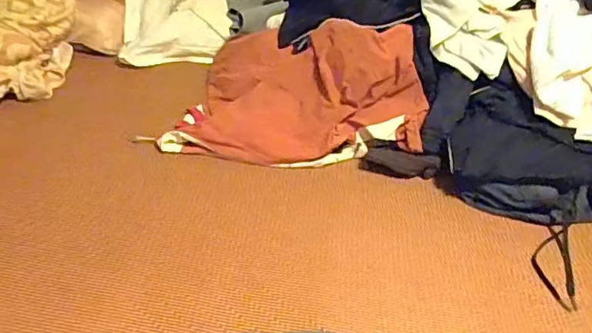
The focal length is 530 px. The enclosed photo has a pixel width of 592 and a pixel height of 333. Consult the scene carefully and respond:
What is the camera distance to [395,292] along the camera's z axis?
2.475 ft

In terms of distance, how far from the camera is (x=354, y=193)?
92.1cm

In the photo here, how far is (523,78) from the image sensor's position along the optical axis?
912 millimetres

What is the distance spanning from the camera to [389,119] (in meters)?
0.964

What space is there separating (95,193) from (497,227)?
0.676 meters

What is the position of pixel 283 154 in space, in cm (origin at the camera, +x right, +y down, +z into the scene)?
(-2.2, -2.1, 93.0)

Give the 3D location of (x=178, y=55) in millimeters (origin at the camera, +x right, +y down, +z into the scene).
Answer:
(-273, -259, 1233)

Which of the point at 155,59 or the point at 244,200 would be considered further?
the point at 155,59

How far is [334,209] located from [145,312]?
34.8 centimetres

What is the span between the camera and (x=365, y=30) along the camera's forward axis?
2.989 ft

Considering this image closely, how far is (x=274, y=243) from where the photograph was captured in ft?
2.678

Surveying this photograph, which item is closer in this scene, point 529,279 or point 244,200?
point 529,279

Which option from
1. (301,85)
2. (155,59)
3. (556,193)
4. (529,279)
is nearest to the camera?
(529,279)

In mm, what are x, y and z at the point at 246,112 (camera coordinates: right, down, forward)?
(-91, -100, 973)

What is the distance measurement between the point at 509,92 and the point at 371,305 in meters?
0.454

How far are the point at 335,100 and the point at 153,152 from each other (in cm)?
33.4

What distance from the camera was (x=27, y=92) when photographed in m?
1.006

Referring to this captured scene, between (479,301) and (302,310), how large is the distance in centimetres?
25.5

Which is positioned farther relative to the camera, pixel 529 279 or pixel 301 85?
pixel 301 85

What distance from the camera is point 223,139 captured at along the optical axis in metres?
0.949

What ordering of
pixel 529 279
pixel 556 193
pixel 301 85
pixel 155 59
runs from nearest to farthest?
pixel 529 279
pixel 556 193
pixel 301 85
pixel 155 59

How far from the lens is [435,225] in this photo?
0.876 metres

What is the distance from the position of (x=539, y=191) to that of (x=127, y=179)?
2.302 ft
